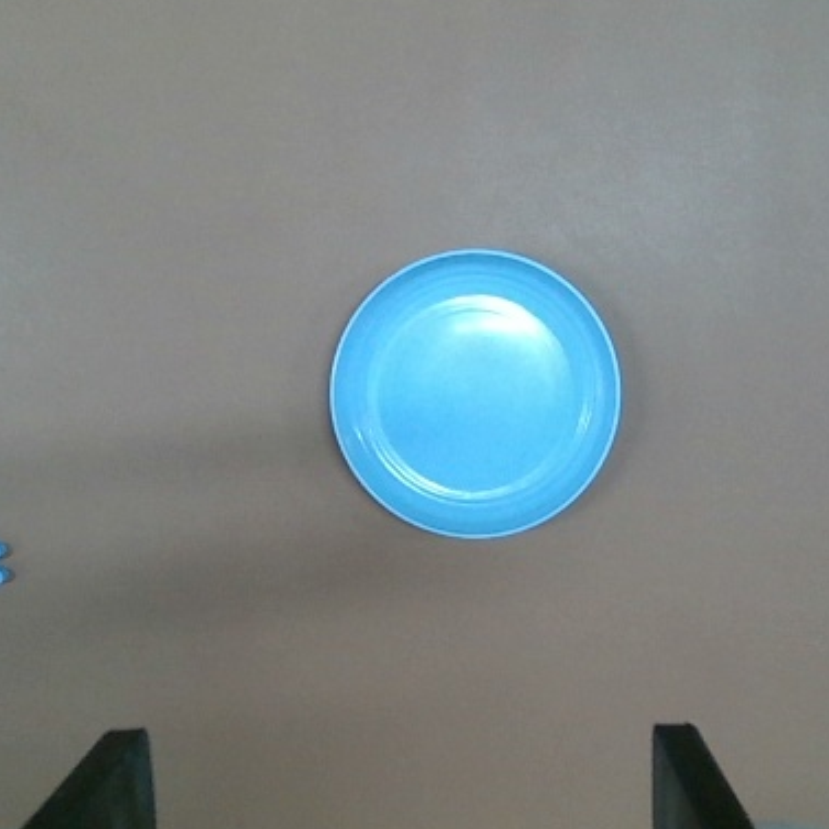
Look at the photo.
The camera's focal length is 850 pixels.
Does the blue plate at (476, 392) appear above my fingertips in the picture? Yes.
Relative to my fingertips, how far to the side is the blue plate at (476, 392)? Close to 2.6 centimeters to the right.
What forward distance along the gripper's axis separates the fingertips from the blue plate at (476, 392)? About 44.1 centimeters.
